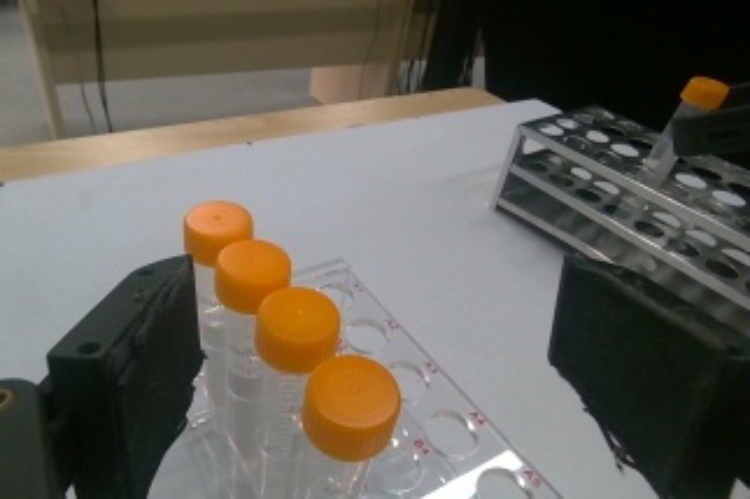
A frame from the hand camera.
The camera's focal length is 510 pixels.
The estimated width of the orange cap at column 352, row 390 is 20 millimeters.
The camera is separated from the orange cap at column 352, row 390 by 108 millimeters.
